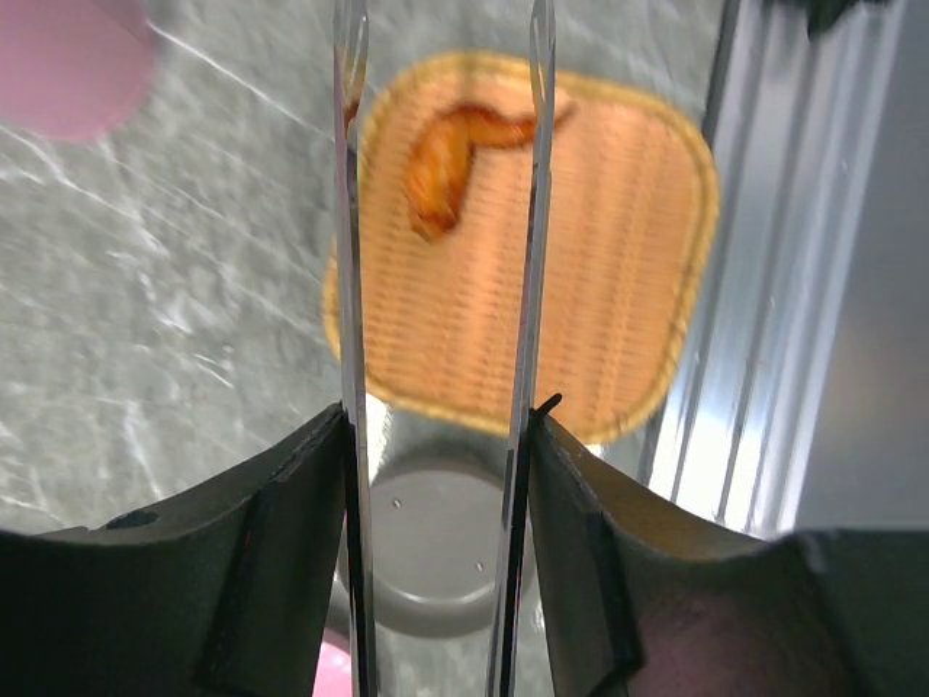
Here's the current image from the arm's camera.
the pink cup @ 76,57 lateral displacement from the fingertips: left 19.4 cm
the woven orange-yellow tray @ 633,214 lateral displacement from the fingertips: right 9.9 cm
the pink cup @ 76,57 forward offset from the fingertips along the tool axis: 21.5 cm
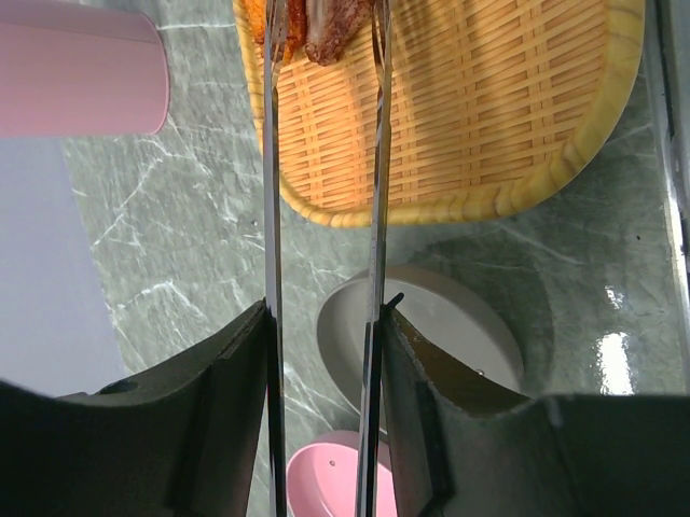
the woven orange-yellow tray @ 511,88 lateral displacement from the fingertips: right 7.1 cm
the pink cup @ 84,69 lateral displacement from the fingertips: left 19.6 cm
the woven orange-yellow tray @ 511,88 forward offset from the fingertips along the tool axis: 7.7 cm
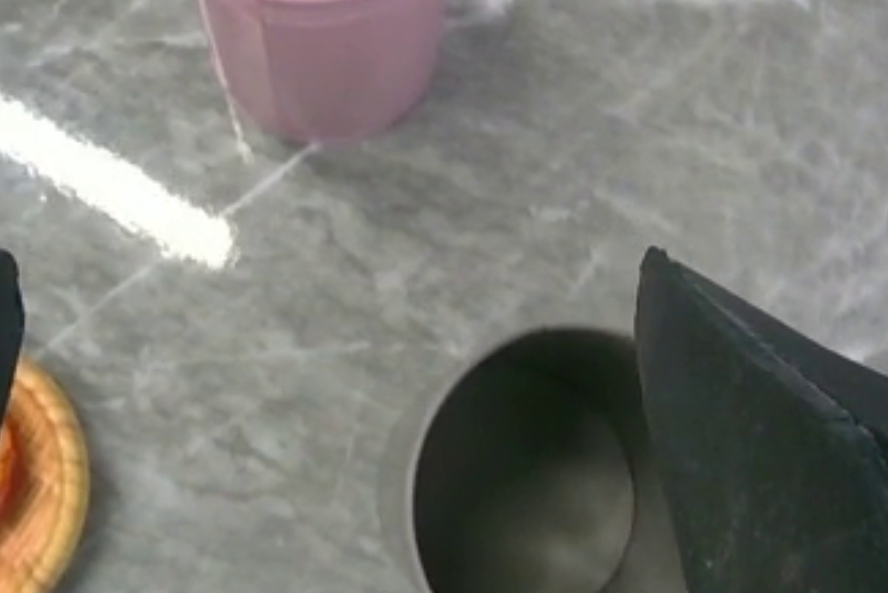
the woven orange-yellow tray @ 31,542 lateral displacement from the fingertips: left 12.3 cm
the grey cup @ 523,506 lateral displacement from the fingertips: right 7.1 cm
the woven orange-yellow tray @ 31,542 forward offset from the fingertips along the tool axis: 6.6 cm
